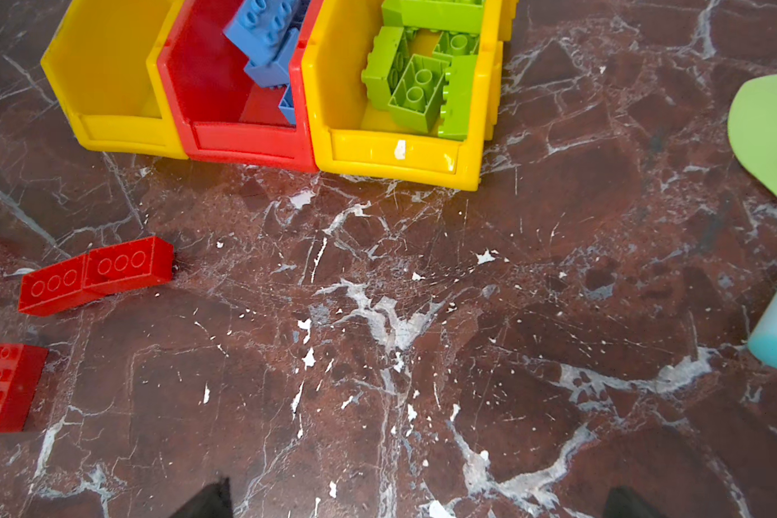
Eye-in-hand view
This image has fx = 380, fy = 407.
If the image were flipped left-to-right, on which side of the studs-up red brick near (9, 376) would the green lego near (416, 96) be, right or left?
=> Left.
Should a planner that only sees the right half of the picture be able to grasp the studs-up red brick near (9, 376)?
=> No.
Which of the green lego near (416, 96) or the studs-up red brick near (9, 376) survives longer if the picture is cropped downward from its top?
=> The studs-up red brick.
